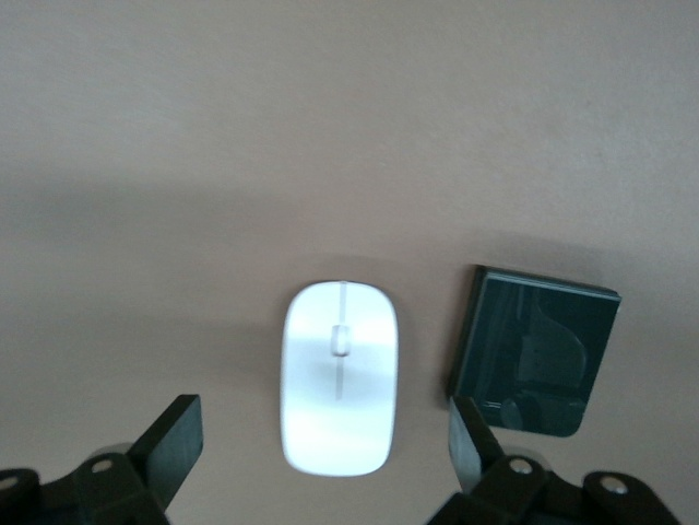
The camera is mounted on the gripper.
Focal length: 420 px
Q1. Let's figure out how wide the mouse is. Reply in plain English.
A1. Something like 0.057 metres.

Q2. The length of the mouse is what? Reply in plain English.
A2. I'd put the mouse at 0.105 metres.

